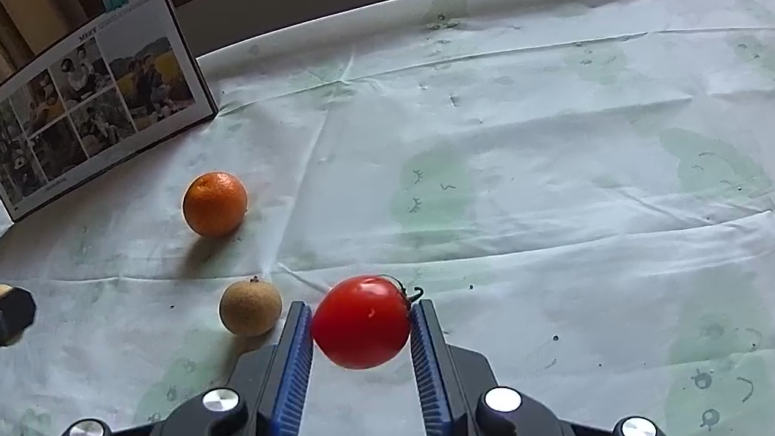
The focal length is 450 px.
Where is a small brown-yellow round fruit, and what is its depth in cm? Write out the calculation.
Position in the image: (248, 309)
Edge pixels: (250, 280), (250, 336)
Span in the image = 336 - 280 = 56 px
True span: about 2.5 cm
Distance = focal length * true span / span in the image = 450 * 2.5 / 56 = 20.1 cm
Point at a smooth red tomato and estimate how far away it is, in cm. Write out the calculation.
Position in the image: (359, 323)
Edge pixels: (360, 276), (360, 368)
Span in the image = 368 - 276 = 92 px
True span: about 2.5 cm
Distance = focal length * true span / span in the image = 450 * 2.5 / 92 = 12.2 cm
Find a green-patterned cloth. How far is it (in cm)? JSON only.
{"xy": [641, 190], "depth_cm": 18.5}
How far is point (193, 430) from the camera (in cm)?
6.6
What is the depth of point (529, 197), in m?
0.208
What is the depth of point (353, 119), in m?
0.312
